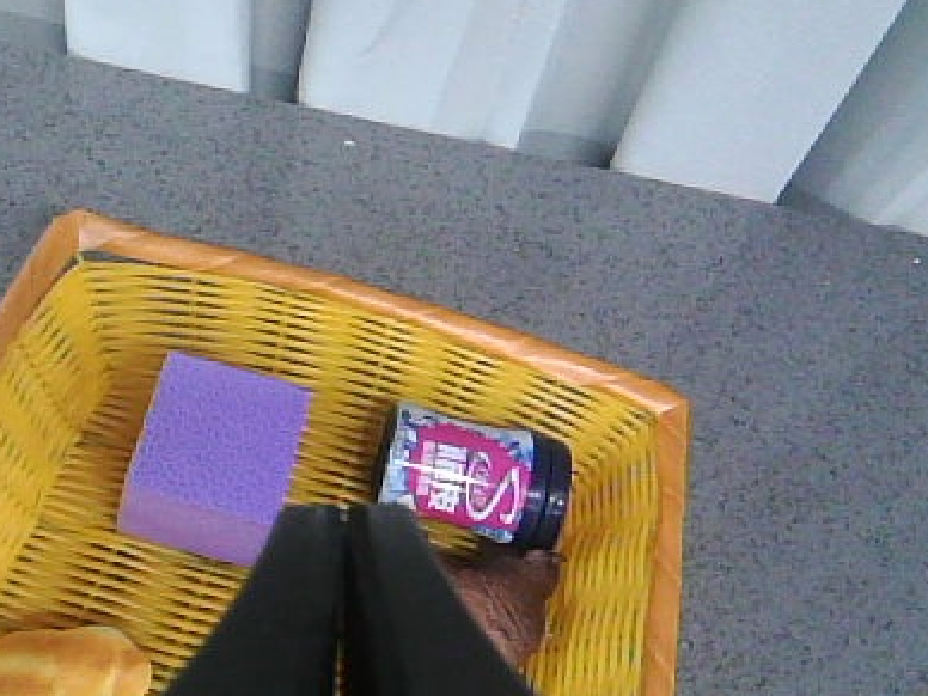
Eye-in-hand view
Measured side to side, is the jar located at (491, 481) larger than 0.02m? Yes.
